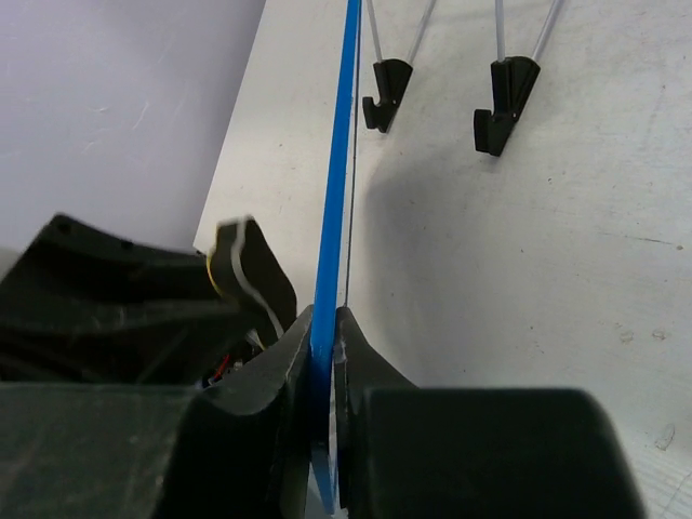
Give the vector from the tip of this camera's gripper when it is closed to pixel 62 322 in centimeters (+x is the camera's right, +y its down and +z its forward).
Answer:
(-12.8, 1.0, 4.9)

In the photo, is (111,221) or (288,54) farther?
(111,221)

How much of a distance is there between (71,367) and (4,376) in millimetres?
30

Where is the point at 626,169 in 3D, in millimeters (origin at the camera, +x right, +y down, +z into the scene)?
(171, -59, 255)

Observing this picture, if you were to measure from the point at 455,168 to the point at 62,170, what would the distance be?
694 millimetres

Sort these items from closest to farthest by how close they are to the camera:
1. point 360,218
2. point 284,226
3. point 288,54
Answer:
point 360,218, point 284,226, point 288,54

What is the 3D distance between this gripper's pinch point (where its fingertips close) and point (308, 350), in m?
0.040

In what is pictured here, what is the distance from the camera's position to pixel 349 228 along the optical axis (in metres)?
0.455

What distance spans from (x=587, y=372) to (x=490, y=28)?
0.291 metres

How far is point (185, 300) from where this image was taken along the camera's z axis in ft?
0.741

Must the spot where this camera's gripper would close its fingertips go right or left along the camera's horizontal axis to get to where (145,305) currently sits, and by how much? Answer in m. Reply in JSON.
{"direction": "left", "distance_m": 0.102}

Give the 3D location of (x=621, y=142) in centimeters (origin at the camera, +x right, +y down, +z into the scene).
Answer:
(17.1, -7.7, 26.0)

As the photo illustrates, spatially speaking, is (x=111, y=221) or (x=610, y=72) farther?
(x=111, y=221)

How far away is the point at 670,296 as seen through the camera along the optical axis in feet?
0.739

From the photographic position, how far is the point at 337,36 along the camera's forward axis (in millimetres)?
563

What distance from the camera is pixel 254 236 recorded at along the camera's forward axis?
0.204 metres

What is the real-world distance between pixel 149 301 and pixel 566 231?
25.8 cm

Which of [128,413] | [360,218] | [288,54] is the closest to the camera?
[128,413]

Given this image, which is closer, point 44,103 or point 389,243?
point 389,243

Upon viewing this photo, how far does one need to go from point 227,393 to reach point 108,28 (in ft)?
2.841

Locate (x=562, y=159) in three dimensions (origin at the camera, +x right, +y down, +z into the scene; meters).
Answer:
(0.148, -0.073, 0.287)

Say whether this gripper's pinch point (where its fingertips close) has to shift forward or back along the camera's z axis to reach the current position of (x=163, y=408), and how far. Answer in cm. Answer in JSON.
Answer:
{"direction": "back", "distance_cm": 11.5}

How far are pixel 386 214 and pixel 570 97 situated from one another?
0.598 ft

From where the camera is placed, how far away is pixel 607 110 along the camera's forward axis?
0.271 metres

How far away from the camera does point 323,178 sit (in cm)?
51.6

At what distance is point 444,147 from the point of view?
14.70 inches

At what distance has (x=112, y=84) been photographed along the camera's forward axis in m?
0.740
